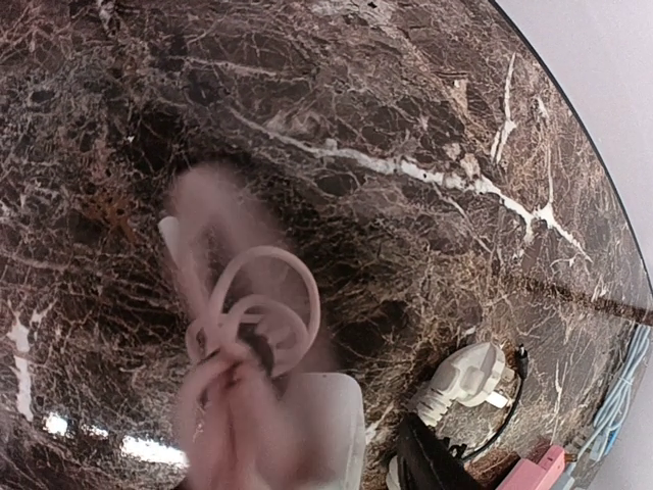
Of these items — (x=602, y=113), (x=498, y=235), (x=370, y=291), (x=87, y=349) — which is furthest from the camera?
(x=602, y=113)

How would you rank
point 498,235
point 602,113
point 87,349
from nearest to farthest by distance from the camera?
point 87,349, point 498,235, point 602,113

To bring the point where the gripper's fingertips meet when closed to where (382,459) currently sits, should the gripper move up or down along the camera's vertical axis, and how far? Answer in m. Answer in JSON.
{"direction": "down", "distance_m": 0.057}

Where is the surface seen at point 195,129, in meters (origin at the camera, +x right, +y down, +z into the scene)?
(-0.038, -0.037, 0.101)

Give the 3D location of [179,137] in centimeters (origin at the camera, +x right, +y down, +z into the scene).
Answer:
(-4.3, -3.4, 9.9)

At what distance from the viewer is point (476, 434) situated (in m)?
0.19

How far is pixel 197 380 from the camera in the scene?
111 millimetres

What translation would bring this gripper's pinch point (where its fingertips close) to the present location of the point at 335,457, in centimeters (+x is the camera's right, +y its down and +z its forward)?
(0.3, 1.2, 0.3)

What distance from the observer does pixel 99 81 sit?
0.09 metres

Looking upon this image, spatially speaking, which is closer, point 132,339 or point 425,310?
point 132,339

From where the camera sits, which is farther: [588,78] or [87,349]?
[588,78]

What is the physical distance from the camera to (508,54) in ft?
0.51

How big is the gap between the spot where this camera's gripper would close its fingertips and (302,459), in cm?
1.5

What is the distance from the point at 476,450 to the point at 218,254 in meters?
0.22

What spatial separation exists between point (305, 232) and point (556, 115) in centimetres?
19.2

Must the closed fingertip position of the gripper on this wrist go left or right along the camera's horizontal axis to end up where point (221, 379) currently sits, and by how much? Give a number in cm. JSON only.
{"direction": "left", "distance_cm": 3.6}

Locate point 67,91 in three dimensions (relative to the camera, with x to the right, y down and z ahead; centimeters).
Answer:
(-7.7, -4.8, 8.1)

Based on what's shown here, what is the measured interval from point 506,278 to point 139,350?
0.592ft

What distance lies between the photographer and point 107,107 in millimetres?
88

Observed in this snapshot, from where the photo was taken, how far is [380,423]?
15.1 centimetres

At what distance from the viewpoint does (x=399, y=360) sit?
149mm

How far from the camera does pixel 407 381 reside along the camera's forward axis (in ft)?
0.50

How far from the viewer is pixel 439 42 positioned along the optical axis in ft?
0.44

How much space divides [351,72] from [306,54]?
0.02m

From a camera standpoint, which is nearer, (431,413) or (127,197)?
(127,197)

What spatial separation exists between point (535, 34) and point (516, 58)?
0.05 meters

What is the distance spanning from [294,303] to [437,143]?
9.0 cm
